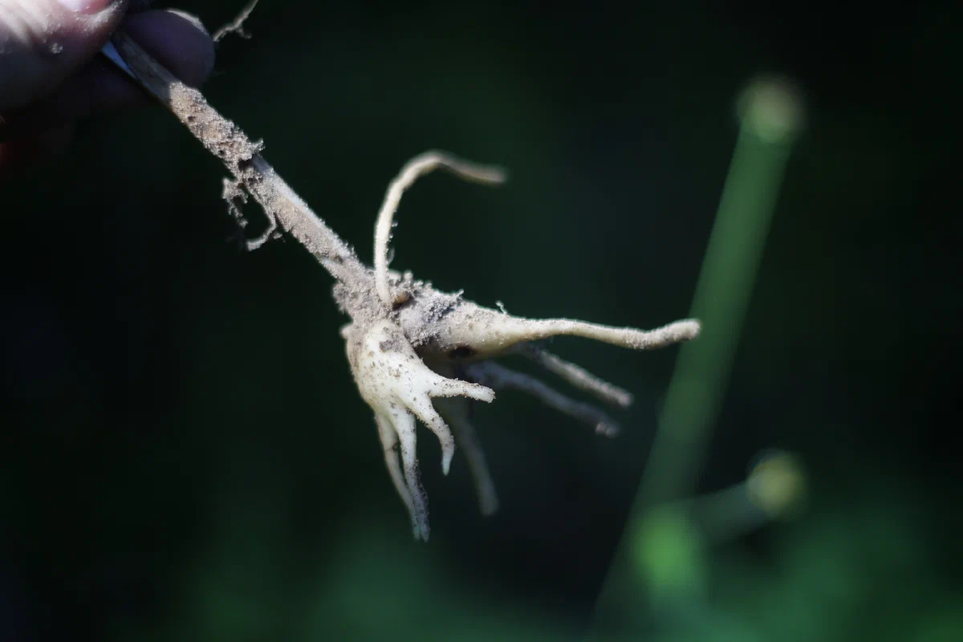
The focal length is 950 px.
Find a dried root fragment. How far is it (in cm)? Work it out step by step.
Location: (404, 306)
Edges: (110, 46), (611, 431)
Span in the image = √((611 - 110)² + (431 - 46)²) = 632 px
True span ≈ 12.2 cm
Distance from the camera = focal length · true span / span in the image = 950 · 12.2 / 632 = 18.3 cm
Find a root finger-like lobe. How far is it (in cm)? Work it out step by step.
Location: (526, 330)
Edges: (436, 332), (696, 334)
Span in the image = √((696 - 436)² + (334 - 332)²) = 260 px
True span ≈ 4.9 cm
Distance from the camera = focal length · true span / span in the image = 950 · 4.9 / 260 = 17.9 cm
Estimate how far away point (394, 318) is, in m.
0.181
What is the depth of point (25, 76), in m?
0.182
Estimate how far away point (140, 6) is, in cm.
19.6
